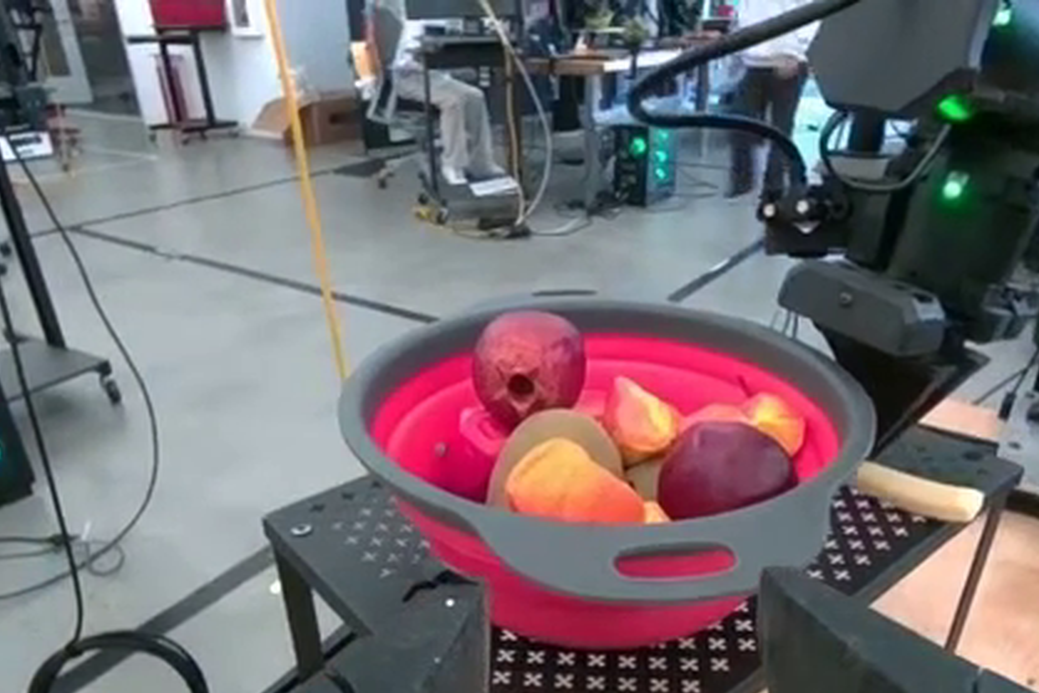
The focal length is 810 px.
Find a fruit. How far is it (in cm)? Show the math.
Location: (530, 361)
Edges: (473, 368), (585, 368)
Size in pixels = 585 − 473 = 112 px
Actual size ≈ 4.4 cm
Distance from the camera = focal length × actual size ÷ size in pixels = 810 × 4.4 ÷ 112 = 31.8 cm
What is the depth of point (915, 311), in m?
0.285
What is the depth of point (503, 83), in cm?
464.4
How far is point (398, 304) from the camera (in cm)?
356.7
